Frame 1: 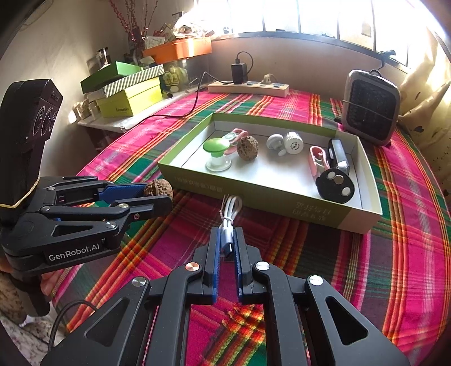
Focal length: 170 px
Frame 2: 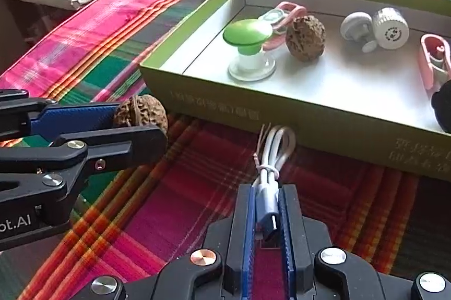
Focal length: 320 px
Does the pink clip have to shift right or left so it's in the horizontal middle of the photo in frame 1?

Left.

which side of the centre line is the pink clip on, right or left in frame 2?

Right.

